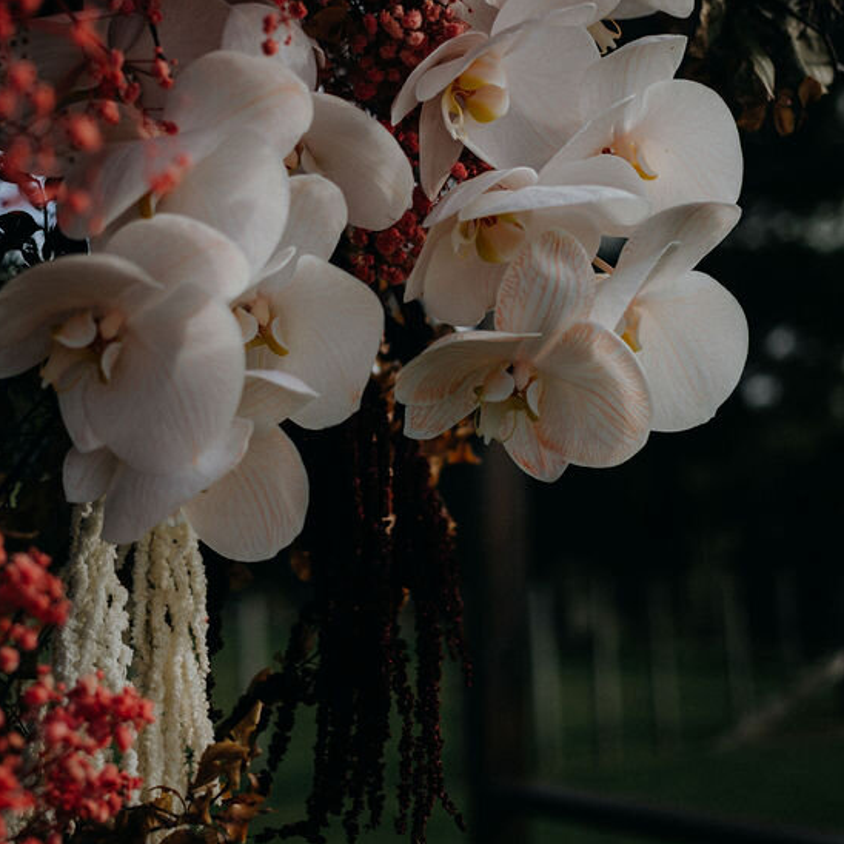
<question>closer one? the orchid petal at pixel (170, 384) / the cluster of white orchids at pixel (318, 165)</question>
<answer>The orchid petal.</answer>
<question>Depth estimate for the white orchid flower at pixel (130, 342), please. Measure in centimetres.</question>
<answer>57.8 cm.</answer>
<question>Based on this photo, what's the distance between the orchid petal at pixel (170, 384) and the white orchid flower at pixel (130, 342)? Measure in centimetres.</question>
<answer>2.2 cm.</answer>
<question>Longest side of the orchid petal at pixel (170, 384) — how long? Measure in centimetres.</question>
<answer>6.7 cm.</answer>
